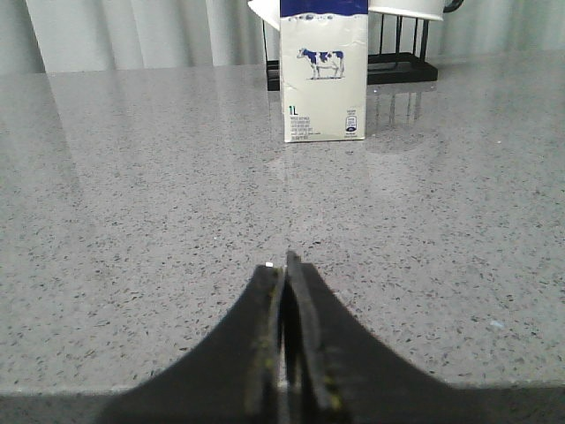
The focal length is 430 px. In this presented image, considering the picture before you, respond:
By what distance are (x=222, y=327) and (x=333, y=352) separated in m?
0.022

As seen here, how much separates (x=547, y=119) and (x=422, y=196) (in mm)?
216

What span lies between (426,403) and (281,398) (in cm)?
9.2

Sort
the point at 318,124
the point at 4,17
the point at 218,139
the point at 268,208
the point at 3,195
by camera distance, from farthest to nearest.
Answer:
the point at 4,17
the point at 218,139
the point at 318,124
the point at 3,195
the point at 268,208

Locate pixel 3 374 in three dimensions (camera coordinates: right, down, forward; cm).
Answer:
(-11.8, 7.7, 18.3)

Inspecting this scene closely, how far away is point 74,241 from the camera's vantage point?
27.2 cm

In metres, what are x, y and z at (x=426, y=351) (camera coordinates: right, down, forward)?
(0.060, 0.067, 0.183)

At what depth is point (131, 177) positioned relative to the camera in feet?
1.154

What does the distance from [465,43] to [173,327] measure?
720mm

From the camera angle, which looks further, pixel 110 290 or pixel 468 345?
pixel 110 290

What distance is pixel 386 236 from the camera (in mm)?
260

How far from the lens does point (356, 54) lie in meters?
0.362

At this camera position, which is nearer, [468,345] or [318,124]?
[468,345]

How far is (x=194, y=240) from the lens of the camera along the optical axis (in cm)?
26.5

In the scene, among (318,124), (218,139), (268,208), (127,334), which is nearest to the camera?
(127,334)

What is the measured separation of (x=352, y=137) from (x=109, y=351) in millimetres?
278

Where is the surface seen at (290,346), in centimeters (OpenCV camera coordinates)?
(0.2, 3.6, 10.1)

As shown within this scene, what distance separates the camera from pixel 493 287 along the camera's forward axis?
216 mm

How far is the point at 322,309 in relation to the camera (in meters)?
0.090

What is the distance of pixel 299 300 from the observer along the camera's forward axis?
9.5 centimetres

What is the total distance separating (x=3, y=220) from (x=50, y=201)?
32 mm

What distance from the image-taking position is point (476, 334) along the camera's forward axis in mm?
190

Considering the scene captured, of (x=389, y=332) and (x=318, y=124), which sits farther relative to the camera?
(x=318, y=124)
